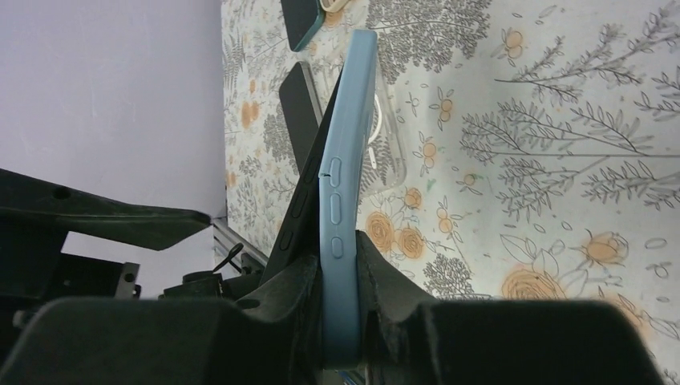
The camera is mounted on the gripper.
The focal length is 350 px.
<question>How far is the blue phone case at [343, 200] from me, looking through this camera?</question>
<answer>12.1 cm</answer>
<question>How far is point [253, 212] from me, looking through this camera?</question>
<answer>60.0 cm</answer>
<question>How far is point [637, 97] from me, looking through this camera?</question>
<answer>16.8 cm</answer>
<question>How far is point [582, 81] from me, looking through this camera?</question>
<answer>18.7 cm</answer>
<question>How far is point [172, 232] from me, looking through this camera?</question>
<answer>19.3 cm</answer>
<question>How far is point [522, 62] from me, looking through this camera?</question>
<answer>21.2 cm</answer>
